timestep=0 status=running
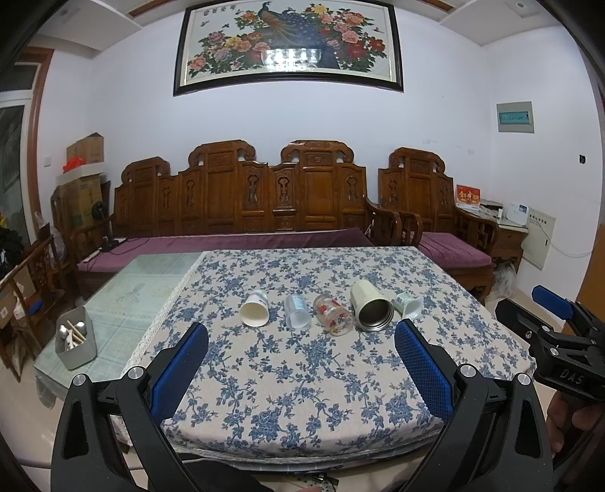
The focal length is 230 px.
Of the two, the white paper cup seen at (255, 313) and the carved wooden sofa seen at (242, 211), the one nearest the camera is the white paper cup.
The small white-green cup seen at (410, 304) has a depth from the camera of 0.538 metres.
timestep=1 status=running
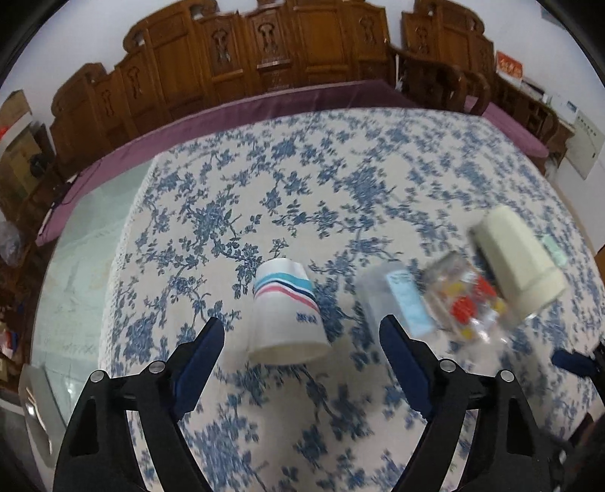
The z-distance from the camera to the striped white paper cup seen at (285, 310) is 0.179 metres.
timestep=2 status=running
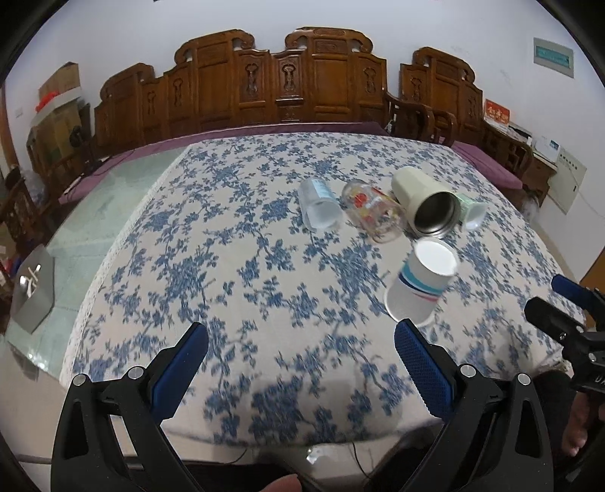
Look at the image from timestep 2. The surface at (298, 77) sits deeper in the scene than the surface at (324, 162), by 0.531 metres.
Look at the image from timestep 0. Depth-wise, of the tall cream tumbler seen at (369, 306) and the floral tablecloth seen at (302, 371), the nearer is the floral tablecloth.
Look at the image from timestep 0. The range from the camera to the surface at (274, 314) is 0.588 metres.
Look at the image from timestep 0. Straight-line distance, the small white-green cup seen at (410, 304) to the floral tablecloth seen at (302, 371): 0.316 metres.
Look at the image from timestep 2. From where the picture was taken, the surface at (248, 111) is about 1.171 metres away.
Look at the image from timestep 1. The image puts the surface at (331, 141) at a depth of 0.398 metres.
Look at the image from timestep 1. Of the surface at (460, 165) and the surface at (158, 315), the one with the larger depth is the surface at (460, 165).
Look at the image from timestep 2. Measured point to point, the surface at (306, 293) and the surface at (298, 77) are 1.347 metres apart.
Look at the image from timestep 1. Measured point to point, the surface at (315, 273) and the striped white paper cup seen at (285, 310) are 0.089 metres apart.
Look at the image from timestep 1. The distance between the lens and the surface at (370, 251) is 0.268 metres.
